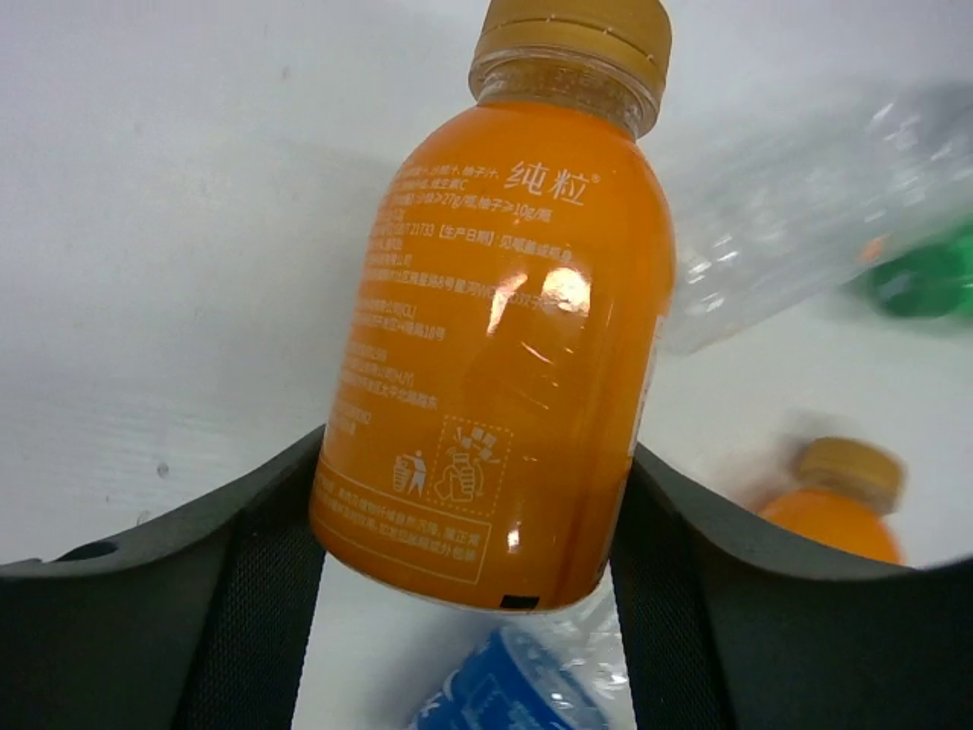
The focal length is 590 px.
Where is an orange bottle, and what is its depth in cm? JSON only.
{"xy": [514, 292], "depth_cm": 9.8}
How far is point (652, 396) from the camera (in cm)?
26.2
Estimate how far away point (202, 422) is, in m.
0.221
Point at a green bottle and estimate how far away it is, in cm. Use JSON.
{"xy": [928, 282], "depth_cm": 24.0}
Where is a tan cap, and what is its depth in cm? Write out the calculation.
Location: (870, 472)
Edges: (845, 488), (863, 443)
Size in pixels = √((863 − 845)² + (488 − 443)²) = 48 px
Actual size ≈ 2.2 cm
Distance = focal length × actual size ÷ size in pixels = 590 × 2.2 ÷ 48 = 27.0 cm
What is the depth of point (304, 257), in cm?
22.3
